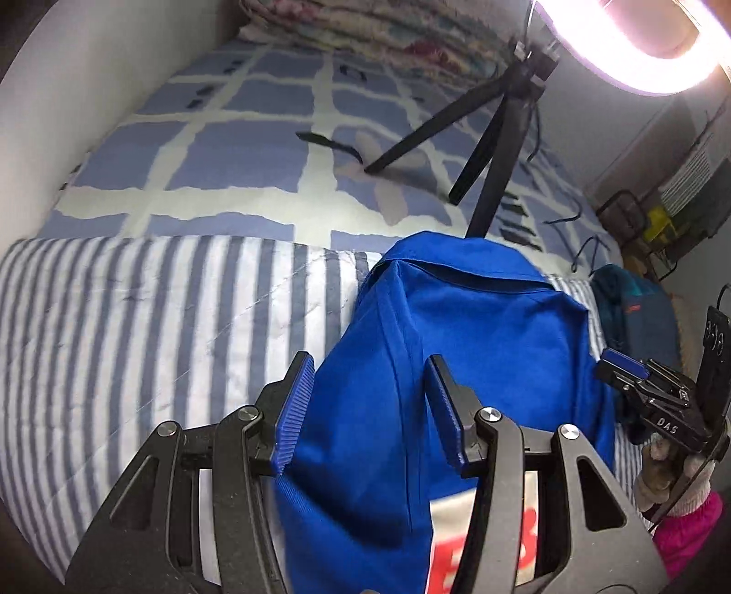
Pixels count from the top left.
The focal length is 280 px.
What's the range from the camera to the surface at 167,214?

6.8 in

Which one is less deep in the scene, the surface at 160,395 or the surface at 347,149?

The surface at 160,395

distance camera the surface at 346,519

3.8 in

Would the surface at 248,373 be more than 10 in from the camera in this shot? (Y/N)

N

